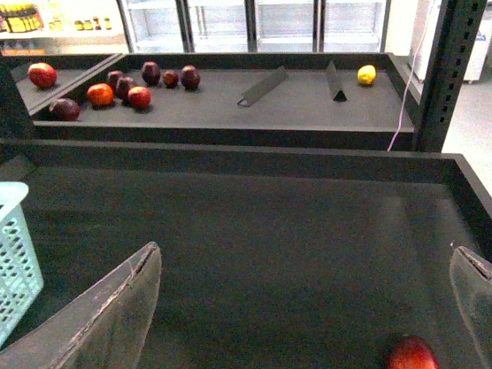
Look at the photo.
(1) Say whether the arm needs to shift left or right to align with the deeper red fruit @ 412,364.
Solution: right
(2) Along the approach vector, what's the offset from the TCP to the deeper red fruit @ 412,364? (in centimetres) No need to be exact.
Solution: approximately 18 centimetres
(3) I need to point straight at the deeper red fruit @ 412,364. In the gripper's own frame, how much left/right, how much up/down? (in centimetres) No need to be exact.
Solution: right by 16 centimetres; down by 34 centimetres
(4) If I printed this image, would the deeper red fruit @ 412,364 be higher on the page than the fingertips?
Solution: no
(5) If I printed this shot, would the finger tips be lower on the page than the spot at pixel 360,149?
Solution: yes
